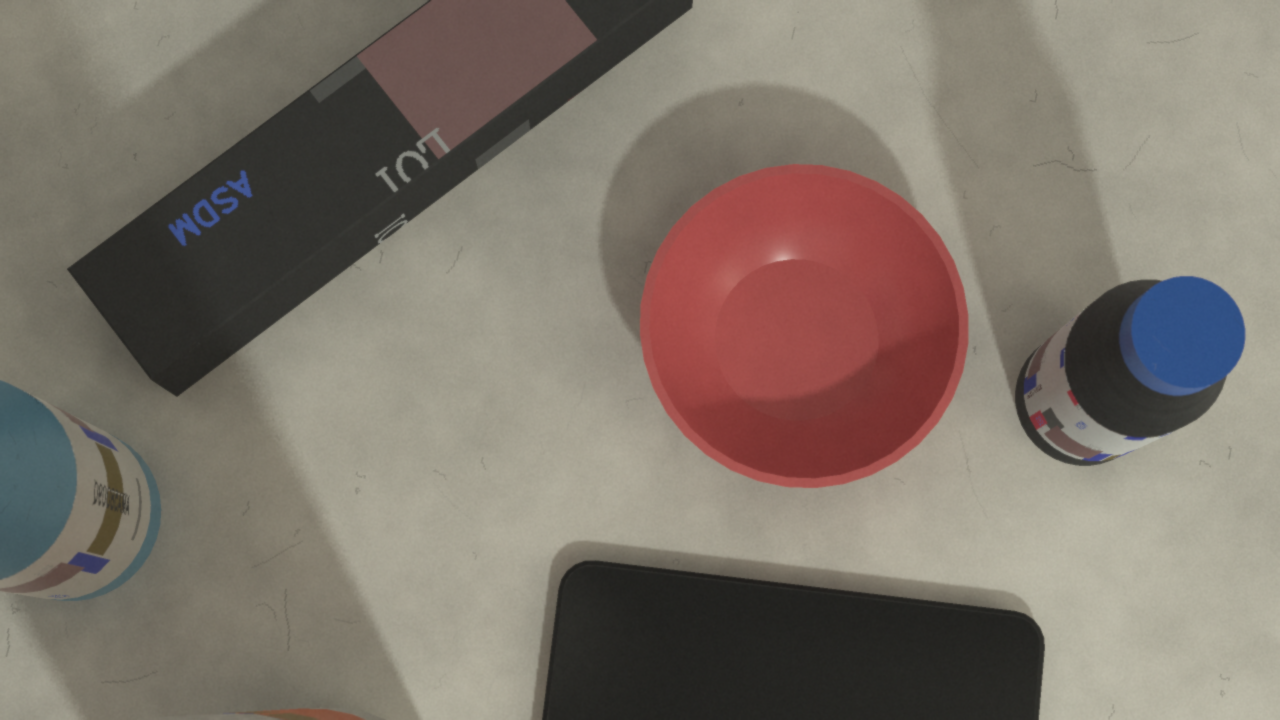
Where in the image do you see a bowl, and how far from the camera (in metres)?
(804,326), 0.647 metres

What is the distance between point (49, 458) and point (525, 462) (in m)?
0.17

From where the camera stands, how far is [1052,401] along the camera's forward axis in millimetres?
598

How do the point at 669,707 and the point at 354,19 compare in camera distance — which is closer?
the point at 669,707

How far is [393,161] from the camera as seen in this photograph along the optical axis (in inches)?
24.41

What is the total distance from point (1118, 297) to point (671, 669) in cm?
18.0

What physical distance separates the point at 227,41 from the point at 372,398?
0.13 meters

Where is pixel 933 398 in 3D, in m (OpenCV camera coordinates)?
(0.091, 0.012, 0.621)

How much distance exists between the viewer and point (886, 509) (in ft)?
2.11

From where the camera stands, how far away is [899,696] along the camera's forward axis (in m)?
0.62

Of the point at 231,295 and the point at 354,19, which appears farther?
the point at 354,19

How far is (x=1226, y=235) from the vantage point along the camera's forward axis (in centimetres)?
65.8

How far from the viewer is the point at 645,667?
62.5cm

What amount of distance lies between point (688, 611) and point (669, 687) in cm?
2.4

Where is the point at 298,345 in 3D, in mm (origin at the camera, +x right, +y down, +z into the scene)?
(-110, -5, 649)

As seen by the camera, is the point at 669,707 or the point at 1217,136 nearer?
the point at 669,707

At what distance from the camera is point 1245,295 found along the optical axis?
0.65 meters

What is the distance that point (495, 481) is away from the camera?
0.64 metres
